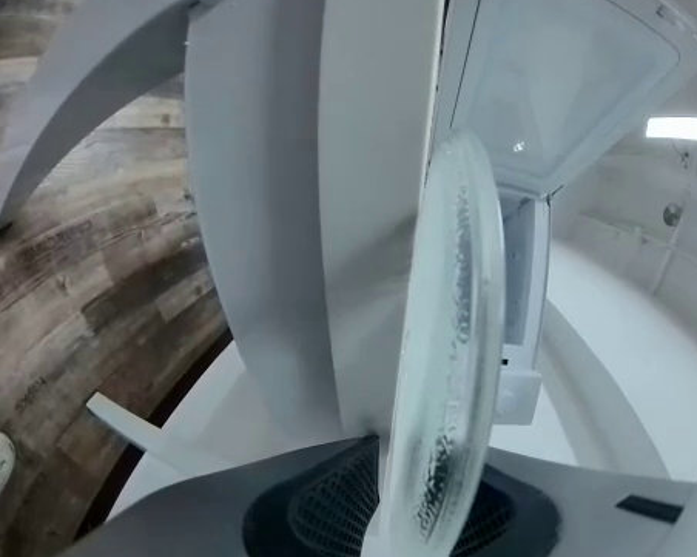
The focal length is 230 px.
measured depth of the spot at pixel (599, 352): 50 centimeters
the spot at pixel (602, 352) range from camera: 49 centimeters
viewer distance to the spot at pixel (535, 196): 34 centimeters
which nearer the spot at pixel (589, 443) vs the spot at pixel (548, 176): The spot at pixel (548, 176)
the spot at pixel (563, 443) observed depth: 38 centimeters
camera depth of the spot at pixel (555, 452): 36 centimeters
